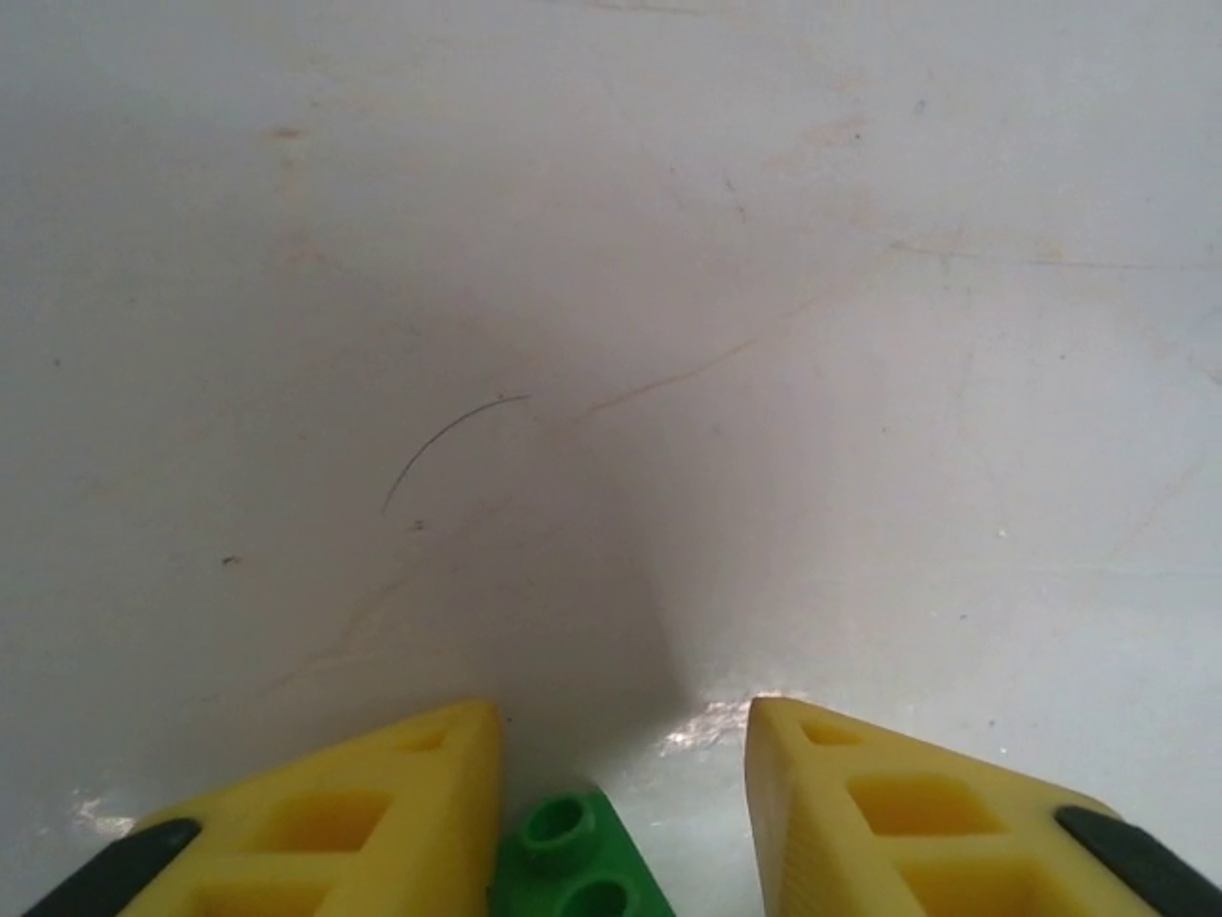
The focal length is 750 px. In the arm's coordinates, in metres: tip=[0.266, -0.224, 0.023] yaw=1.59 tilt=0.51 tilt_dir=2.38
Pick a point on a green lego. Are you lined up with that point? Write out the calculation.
Green lego: pixel (569, 864)
Spot straight below the gripper: (603, 713)
Gap right in the picture ≈ -0.008 m
Gap up in the picture ≈ -0.013 m
Picture right, in the arm's axes = (cos(yaw), sin(yaw)) = (cos(1.59), sin(1.59)) = (-0.019, 1.000)
Picture up, in the arm's axes = (-sin(yaw), cos(yaw)) = (-1.000, -0.019)
Move = gap right × picture right + gap up × picture up = -0.008 × (-0.019, 1.000) + (-0.013) × (-1.000, -0.019) = (0.013, -0.008) m
Goal = tip + move = (0.266, -0.224) + (0.013, -0.008) = (0.279, -0.232) m
Distance to move = √(0.013² + (-0.008)²) = 0.015 m
Lined up (within 0.02 m)? 0.015 < 0.02, so yes
